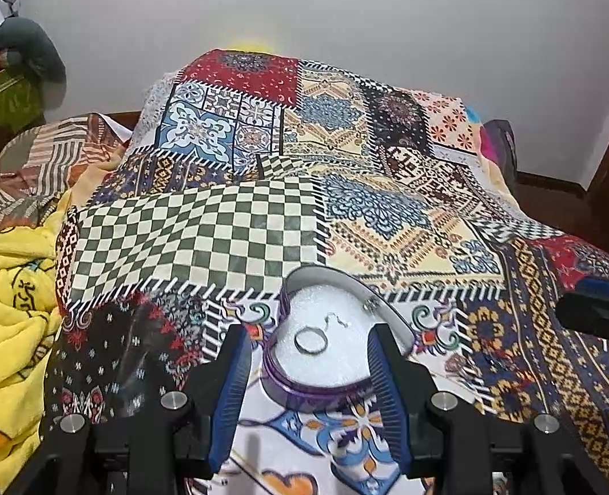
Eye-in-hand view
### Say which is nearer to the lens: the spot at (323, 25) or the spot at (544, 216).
the spot at (323, 25)

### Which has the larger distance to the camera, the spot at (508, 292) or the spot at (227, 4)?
the spot at (227, 4)

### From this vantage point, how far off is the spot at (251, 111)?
0.611 m

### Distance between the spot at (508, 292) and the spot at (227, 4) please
1.388 m

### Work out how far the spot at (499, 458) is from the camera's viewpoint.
0.061 m

